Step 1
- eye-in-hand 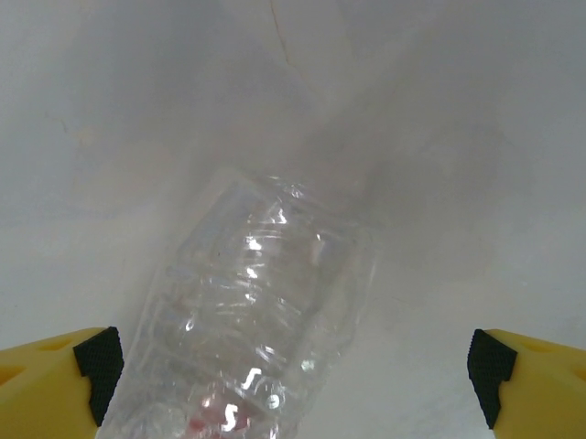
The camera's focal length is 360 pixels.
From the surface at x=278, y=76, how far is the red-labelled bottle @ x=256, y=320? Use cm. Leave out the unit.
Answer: 10.5
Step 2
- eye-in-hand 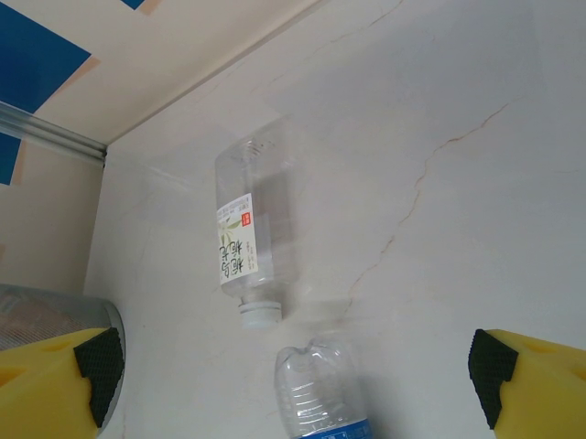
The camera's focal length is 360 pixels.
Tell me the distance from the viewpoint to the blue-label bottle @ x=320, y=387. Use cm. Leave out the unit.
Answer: 27.1
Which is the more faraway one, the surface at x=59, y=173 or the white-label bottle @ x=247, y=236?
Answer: surface at x=59, y=173
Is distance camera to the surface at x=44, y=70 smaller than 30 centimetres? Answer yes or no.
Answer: No.
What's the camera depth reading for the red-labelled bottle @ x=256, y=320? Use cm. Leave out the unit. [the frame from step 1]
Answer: 15.9
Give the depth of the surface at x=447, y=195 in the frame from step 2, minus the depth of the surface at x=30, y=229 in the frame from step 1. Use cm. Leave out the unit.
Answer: 9.3
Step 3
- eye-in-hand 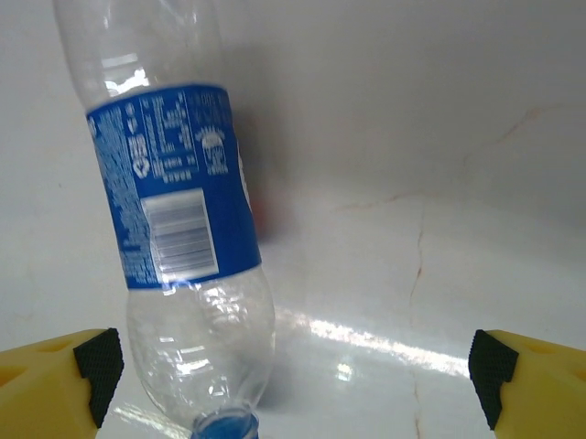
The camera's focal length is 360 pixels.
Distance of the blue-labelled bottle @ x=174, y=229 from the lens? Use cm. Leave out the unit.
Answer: 13.7
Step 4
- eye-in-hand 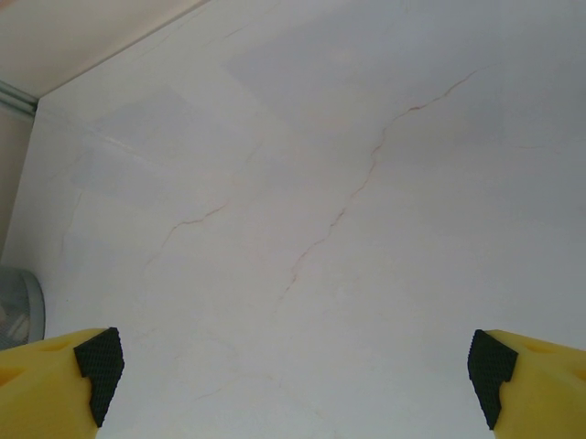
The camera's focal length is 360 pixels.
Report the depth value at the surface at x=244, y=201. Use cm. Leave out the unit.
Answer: 33.5
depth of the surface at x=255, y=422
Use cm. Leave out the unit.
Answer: 27.4
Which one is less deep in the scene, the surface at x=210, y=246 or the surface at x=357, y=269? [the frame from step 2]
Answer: surface at x=357, y=269
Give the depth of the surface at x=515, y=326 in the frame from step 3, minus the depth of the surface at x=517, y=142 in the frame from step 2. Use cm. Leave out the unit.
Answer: -11.7
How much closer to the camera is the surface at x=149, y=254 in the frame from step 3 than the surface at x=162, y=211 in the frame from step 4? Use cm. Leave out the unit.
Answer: 25.4
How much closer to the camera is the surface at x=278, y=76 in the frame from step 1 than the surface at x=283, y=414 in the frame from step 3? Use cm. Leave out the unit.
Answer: 4.0
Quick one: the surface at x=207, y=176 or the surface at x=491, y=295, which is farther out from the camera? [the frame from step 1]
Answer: surface at x=207, y=176
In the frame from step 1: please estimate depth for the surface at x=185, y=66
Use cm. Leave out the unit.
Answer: 15.9
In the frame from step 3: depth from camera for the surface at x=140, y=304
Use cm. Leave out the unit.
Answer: 14.5
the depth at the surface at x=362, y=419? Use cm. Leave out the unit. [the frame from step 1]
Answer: 14.8
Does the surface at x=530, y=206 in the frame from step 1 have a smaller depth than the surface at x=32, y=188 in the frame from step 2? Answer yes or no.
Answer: Yes.
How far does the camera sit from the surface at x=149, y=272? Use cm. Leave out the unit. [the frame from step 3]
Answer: 14.1
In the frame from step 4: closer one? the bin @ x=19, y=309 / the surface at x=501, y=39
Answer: surface at x=501, y=39
